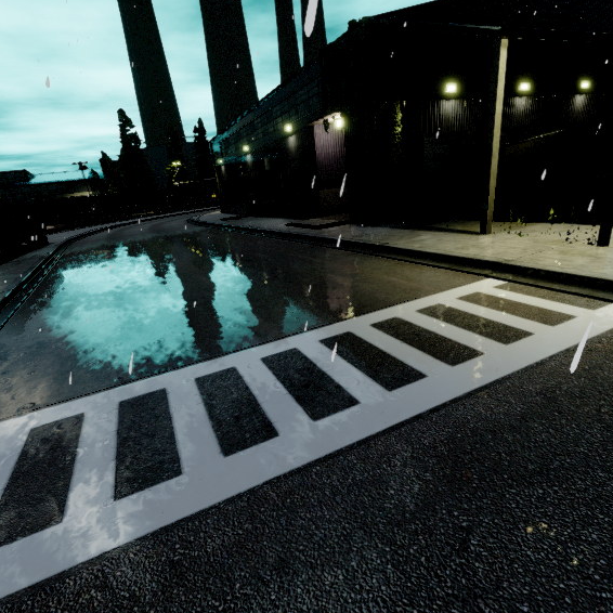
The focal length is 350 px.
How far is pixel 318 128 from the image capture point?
19.5 metres

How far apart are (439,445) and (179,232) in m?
28.0

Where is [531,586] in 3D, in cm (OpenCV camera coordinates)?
(142, 177, 220)

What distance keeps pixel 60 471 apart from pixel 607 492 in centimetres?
504

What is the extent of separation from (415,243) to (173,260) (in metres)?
10.2

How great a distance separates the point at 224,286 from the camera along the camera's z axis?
1001cm

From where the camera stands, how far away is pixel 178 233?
88.7ft

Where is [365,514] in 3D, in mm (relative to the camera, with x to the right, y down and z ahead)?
(469, 1680, 2757)

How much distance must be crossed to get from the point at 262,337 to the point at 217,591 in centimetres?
422

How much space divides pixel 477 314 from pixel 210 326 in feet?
16.7

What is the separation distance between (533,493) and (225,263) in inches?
470

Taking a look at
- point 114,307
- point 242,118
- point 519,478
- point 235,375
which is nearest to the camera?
point 519,478

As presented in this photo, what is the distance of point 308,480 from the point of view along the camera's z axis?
313 centimetres

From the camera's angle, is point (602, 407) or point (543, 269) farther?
point (543, 269)

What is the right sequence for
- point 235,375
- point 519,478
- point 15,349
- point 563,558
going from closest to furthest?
point 563,558 < point 519,478 < point 235,375 < point 15,349

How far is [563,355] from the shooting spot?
15.5ft

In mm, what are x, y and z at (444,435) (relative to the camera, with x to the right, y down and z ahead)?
(1386, 1310, 3518)

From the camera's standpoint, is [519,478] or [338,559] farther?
[519,478]

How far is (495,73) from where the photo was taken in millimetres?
10160

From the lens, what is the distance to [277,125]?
23576 millimetres

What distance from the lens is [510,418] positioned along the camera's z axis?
367cm

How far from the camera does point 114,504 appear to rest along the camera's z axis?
3061 mm

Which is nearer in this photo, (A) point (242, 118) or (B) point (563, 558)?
(B) point (563, 558)
